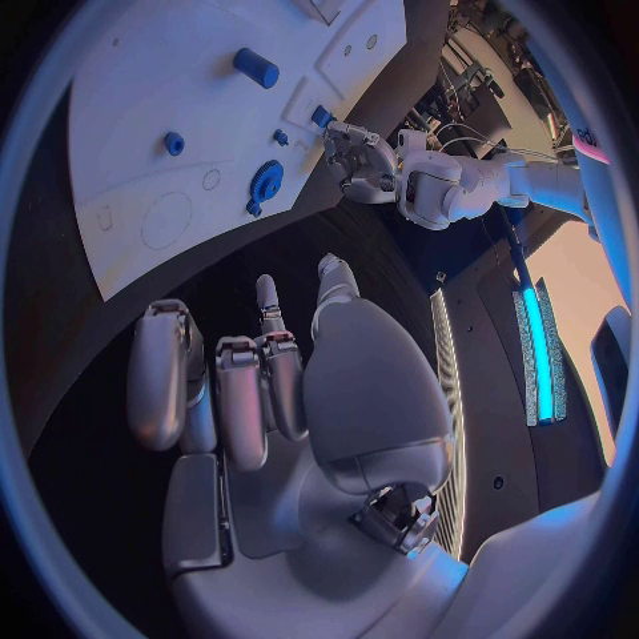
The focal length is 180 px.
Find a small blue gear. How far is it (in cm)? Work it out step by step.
Pixel: (265, 185)
Endpoints: (246, 207), (280, 165)
Span in the image = √((280 − 246)² + (207 − 165)²) = 54 px
Physical span ≈ 7.4 cm
Depth = focal length × physical span / span in the image = 180 × 7.4 / 54 = 24.7 cm
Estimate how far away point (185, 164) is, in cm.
11.3
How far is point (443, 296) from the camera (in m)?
2.171
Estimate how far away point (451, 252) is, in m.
2.024
